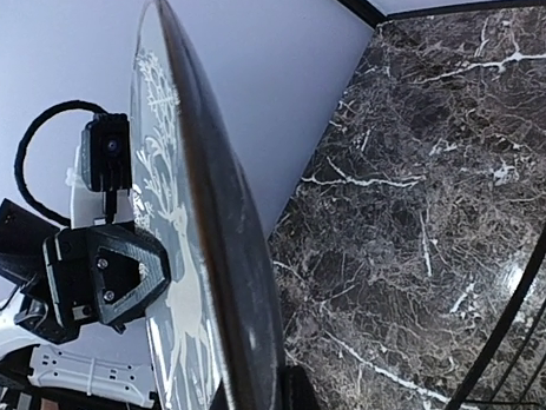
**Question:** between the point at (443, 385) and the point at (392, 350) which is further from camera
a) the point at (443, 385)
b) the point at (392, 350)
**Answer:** b)

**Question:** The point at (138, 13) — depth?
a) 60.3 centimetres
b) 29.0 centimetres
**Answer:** a)

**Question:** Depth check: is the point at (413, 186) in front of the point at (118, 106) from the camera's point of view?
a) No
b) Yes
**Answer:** b)

